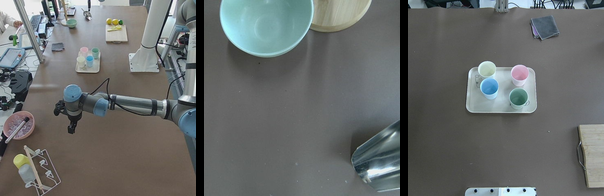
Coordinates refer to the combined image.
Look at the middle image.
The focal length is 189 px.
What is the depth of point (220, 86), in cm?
32.1
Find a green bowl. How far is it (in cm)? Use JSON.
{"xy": [265, 24], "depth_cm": 32.2}
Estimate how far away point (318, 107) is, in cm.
30.6
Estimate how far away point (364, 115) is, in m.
0.300
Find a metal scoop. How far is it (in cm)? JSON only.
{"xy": [387, 163], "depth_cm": 27.0}
